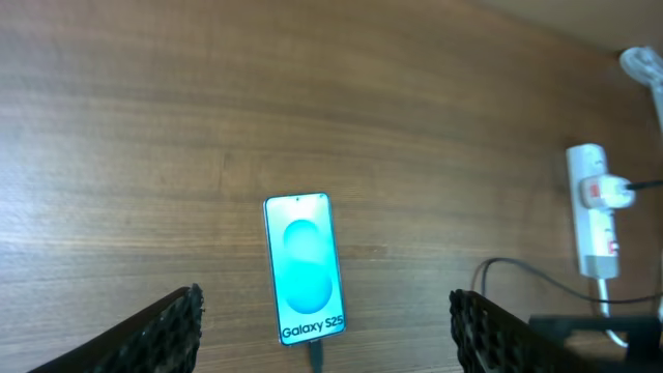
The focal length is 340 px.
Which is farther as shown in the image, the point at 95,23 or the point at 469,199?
the point at 469,199

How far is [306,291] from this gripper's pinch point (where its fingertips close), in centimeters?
25.2

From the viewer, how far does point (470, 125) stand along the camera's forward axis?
18.51 inches

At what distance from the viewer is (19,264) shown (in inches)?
10.36

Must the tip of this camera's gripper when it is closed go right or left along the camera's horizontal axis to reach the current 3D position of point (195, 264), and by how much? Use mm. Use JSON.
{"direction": "left", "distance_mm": 126}

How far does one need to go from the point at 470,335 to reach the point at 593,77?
714 mm

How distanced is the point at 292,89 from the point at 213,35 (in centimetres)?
9.9

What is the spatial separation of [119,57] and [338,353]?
363mm

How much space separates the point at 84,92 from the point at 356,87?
27.9cm

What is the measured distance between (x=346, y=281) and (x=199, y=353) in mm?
156

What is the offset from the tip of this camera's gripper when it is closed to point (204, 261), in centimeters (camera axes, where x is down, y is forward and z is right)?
(3.6, 21.9, -11.9)

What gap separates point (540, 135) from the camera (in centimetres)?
52.2

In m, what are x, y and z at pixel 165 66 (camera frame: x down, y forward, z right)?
(-0.120, 0.330, -0.165)

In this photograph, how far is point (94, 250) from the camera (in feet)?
0.928

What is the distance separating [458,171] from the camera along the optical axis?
0.447 m

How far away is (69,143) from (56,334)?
157mm

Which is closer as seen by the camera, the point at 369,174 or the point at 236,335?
the point at 236,335

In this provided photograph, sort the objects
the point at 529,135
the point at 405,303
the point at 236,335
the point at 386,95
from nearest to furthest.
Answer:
1. the point at 236,335
2. the point at 405,303
3. the point at 386,95
4. the point at 529,135

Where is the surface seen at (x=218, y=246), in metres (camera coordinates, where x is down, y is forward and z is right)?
(0.056, 0.320, -0.109)

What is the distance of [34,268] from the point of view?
266mm

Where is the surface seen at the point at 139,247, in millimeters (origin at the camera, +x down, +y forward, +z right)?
(53, 296, -171)

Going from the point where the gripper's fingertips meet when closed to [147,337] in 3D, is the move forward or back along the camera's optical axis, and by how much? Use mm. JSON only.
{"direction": "back", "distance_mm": 24}

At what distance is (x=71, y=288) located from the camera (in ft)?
0.895

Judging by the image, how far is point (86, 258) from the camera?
11.02 inches

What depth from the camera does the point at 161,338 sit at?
3.02 inches

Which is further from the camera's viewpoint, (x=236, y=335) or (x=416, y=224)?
(x=416, y=224)

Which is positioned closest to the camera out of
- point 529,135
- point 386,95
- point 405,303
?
point 405,303
